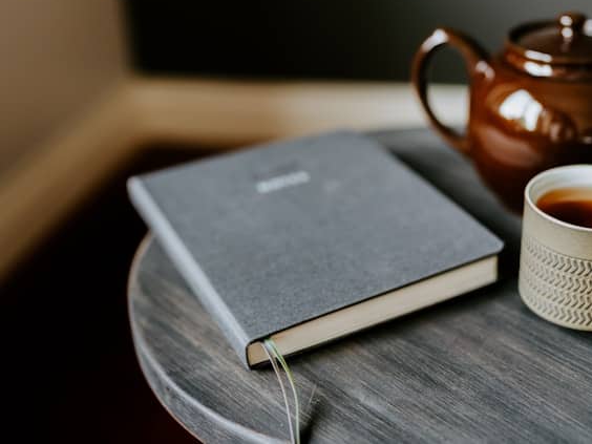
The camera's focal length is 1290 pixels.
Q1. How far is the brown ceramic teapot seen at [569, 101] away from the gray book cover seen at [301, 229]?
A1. 0.176 m.

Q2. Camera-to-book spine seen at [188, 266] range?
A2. 0.741 m.

